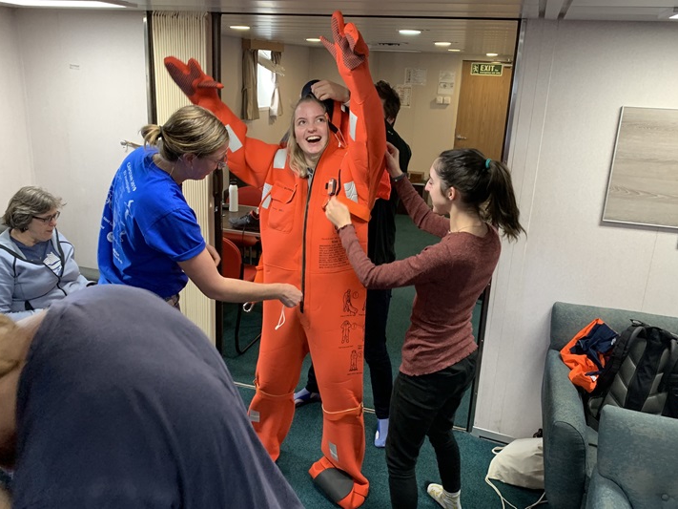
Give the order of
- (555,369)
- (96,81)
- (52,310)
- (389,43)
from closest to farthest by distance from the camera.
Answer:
(52,310) < (555,369) < (96,81) < (389,43)

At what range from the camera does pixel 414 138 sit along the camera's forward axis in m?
7.21

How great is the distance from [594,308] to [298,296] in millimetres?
1404

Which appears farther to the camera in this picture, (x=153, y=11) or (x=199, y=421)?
(x=153, y=11)

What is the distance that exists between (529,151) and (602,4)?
2.56 ft

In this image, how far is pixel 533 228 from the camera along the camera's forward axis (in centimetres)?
261

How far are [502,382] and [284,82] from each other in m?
4.41

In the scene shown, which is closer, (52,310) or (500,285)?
(52,310)

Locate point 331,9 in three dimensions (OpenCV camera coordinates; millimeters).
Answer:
(-34, -1071, 2480)

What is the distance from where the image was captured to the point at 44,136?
10.5 ft

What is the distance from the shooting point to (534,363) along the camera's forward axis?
2797mm

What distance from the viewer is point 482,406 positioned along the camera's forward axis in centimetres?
291

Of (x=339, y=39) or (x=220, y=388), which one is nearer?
(x=220, y=388)

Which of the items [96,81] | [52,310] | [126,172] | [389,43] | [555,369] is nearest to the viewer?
[52,310]

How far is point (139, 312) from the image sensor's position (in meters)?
0.67

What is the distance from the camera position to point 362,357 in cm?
230

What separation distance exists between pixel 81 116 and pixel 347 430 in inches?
86.8

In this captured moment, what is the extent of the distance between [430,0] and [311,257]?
1.01 m

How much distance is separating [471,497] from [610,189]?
146cm

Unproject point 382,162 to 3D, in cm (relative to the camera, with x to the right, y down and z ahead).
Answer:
(17, -35, 220)

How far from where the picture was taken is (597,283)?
2.62 metres

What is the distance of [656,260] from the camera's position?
8.26ft

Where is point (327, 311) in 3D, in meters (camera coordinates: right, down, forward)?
(-0.04, 0.22, 2.20)
